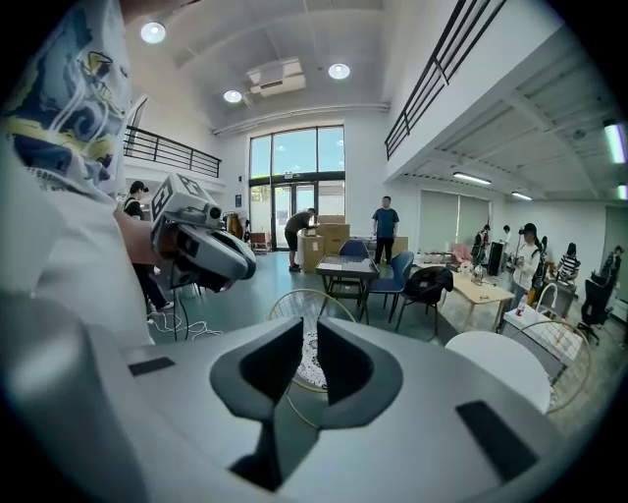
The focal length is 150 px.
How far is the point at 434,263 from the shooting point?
393.7 centimetres

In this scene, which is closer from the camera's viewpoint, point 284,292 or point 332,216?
point 284,292

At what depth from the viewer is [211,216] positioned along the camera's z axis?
0.185 metres

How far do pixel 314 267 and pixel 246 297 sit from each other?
1685mm

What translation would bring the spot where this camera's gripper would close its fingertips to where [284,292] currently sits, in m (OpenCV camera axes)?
(-0.446, 0.596, 2.330)

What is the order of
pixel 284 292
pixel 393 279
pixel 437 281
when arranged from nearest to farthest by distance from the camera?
1. pixel 437 281
2. pixel 393 279
3. pixel 284 292

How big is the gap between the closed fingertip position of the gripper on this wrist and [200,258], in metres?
0.124

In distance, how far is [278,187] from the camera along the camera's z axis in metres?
4.950

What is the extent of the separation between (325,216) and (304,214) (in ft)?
2.129

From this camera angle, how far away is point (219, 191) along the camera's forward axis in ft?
16.281

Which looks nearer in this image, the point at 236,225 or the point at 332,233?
the point at 332,233

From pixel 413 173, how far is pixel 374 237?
233.0 cm

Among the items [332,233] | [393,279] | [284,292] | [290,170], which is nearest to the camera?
[393,279]

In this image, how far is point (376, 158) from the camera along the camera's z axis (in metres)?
3.940

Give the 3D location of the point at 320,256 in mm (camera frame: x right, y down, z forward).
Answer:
(210, 81, 3434)

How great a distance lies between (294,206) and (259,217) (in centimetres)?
140.3

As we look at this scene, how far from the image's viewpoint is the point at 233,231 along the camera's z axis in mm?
4823

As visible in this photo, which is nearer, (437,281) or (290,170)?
(437,281)

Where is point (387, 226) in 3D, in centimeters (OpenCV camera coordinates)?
(189.5, -67.3, 347.6)

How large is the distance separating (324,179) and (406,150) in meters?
2.595

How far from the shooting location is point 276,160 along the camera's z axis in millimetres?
4752

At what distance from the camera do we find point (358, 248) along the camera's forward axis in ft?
7.537

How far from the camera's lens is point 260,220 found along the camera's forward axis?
529.1 centimetres

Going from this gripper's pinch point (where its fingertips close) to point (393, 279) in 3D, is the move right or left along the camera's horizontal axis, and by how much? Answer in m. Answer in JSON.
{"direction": "right", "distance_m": 1.030}

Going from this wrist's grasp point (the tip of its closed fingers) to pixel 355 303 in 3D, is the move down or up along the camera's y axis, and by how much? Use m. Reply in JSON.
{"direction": "down", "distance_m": 0.658}

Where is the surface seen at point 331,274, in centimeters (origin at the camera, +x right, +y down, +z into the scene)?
(20.0, 21.3, 148.5)

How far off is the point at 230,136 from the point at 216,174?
5.510ft
